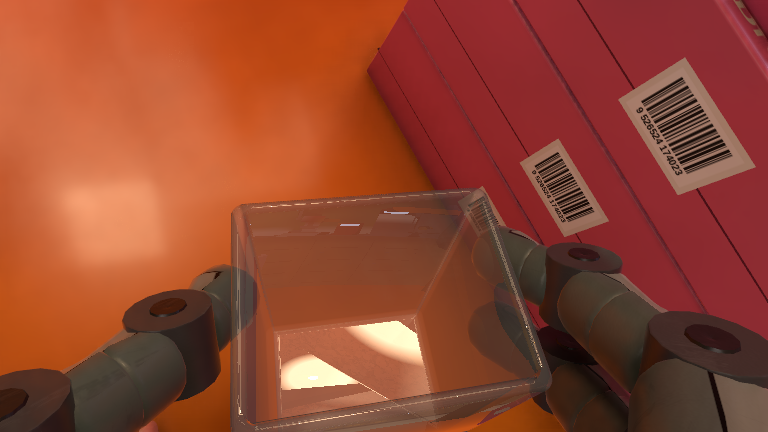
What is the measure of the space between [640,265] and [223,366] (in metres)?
0.18

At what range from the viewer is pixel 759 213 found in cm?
14.2

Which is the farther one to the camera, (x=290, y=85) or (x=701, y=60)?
(x=290, y=85)

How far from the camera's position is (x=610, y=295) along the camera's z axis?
8.6cm

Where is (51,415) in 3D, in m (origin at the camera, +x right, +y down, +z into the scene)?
(-0.051, 0.031, 0.070)

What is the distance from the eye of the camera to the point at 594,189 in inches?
7.29

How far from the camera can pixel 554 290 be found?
0.330 ft

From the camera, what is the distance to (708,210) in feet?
0.50

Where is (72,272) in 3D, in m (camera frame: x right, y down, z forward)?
(-0.130, 0.024, 0.188)

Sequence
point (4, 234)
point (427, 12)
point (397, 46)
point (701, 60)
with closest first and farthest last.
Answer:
point (701, 60)
point (4, 234)
point (427, 12)
point (397, 46)

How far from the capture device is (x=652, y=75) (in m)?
0.15

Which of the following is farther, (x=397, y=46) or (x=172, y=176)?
(x=397, y=46)

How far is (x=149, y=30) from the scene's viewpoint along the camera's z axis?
23.3 centimetres

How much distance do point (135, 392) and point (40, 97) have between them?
0.603 feet

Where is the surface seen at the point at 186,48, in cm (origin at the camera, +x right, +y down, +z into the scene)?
(-10.5, -8.9, 23.8)

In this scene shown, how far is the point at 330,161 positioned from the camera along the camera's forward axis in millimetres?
251

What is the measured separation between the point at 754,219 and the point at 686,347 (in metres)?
0.11

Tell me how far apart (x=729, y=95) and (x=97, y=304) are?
24.1 centimetres

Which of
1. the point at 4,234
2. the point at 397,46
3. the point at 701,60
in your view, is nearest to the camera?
the point at 701,60

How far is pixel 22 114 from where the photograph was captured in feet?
0.65

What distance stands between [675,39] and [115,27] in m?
0.25

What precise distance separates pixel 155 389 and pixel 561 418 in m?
0.09

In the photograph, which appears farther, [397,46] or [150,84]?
[397,46]
